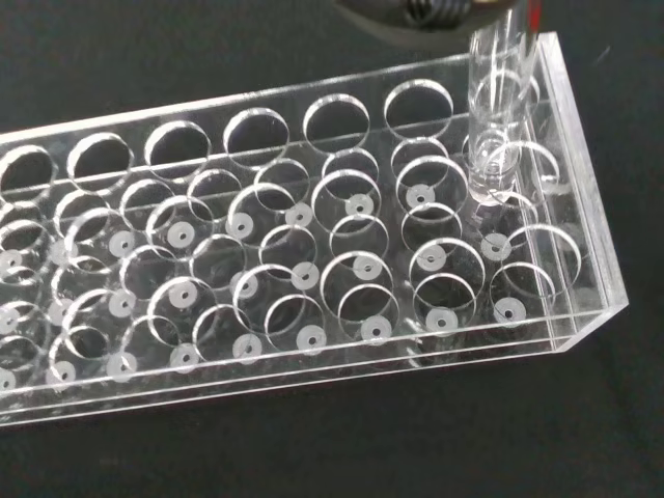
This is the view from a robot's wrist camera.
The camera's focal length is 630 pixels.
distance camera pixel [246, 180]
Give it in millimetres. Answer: roughly 259 mm
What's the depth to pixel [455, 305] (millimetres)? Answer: roughly 233 mm
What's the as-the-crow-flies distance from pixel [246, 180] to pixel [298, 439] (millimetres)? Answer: roughly 104 mm
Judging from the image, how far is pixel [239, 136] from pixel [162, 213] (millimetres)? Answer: roughly 45 mm
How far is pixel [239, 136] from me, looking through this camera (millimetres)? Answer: roughly 267 mm
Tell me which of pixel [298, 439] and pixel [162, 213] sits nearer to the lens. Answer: pixel [298, 439]
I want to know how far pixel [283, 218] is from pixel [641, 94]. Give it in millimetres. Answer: roughly 148 mm
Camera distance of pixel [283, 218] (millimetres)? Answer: roughly 251 mm
